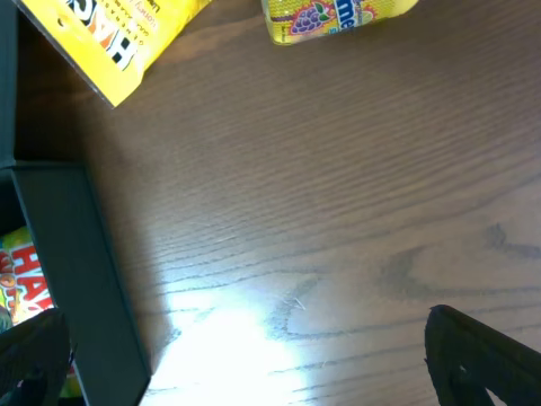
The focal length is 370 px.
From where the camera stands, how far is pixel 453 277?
0.281m

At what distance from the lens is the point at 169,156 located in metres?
0.267

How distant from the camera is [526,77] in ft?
0.863

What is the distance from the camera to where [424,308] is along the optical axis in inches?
11.15

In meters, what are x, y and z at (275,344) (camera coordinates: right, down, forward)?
(0.003, 0.110, 0.286)

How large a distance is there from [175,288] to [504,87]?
0.277 meters

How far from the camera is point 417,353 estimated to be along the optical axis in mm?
288

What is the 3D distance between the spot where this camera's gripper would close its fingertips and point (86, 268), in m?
0.181

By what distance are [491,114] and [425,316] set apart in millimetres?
153

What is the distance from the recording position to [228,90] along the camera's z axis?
0.261 meters

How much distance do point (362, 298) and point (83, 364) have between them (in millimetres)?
195

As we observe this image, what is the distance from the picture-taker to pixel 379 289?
0.922 ft

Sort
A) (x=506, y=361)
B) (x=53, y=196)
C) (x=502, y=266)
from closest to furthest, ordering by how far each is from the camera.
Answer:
(x=506, y=361), (x=53, y=196), (x=502, y=266)

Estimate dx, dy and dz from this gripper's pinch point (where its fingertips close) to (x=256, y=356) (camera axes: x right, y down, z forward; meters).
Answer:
(-0.004, 0.086, 0.192)

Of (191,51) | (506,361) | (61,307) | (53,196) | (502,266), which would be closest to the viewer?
(506,361)

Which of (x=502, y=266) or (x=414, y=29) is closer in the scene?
(x=414, y=29)

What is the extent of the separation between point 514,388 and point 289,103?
22.3cm

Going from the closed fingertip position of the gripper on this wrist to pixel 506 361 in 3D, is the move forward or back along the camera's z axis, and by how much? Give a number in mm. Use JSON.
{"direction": "back", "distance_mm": 24}

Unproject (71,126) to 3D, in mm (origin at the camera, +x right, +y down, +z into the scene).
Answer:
(-149, -57, 263)

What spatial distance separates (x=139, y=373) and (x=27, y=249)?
0.407ft

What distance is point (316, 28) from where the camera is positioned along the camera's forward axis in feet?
0.738

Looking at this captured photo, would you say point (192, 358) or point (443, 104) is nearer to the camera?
point (443, 104)

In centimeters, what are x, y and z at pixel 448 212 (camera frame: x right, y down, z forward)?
(12.8, 0.7, 27.4)

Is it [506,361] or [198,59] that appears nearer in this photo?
[506,361]

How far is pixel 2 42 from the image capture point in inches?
8.34

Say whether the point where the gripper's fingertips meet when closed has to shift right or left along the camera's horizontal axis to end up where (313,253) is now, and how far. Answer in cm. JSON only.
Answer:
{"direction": "right", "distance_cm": 3.9}

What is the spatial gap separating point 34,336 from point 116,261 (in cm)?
21.1
